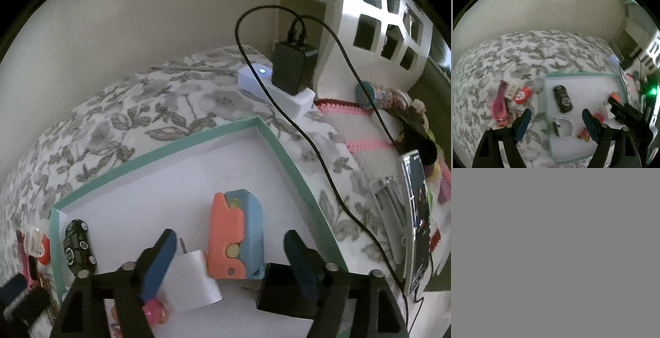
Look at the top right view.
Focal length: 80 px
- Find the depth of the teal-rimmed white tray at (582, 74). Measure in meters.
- 0.225 meters
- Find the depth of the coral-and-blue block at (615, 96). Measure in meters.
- 0.205 meters
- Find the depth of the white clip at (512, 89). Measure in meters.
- 0.189 meters
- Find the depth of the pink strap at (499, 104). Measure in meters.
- 0.154 meters
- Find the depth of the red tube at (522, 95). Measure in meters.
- 0.188 meters
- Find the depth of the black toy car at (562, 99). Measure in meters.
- 0.183 meters
